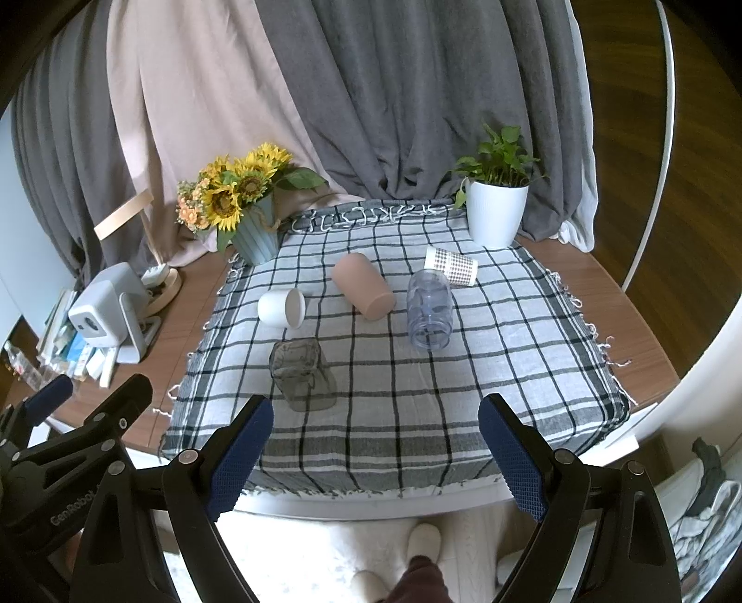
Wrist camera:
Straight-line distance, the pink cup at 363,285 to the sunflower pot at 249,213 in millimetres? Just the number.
316
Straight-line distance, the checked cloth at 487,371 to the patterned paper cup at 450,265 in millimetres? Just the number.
197
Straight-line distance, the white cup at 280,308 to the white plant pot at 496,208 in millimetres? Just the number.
457
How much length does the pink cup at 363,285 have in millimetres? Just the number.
125
